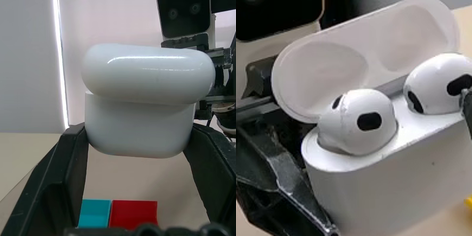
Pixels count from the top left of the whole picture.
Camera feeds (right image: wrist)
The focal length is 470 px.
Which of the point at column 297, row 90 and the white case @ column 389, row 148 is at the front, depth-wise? The white case @ column 389, row 148.
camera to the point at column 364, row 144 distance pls Approximately 11.6 cm.
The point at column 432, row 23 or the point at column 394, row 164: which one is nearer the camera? The point at column 394, row 164.
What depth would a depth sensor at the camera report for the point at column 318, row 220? Approximately 12.4 cm.
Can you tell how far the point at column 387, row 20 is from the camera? Approximately 15.6 cm.
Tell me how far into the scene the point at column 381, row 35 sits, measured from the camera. Approximately 15.5 cm.
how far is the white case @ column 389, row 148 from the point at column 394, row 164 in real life Approximately 0.4 cm.
